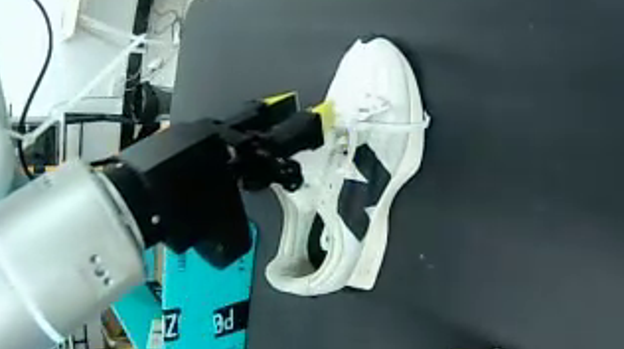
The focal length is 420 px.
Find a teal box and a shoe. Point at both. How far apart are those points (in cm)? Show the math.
Teal box: at (186, 332), depth: about 62.1 cm
Shoe: at (334, 231), depth: about 42.0 cm
Gap across the image: about 26.8 cm
Depth gap = 62.1 - 42.0 = 20.1 cm
Distance = sqrt(gap across the image^2 + depth gap^2) = sqrt(26.8^2 + 20.1^2) = 33.5 cm
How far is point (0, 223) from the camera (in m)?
0.194
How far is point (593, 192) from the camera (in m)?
0.283
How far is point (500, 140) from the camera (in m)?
0.349
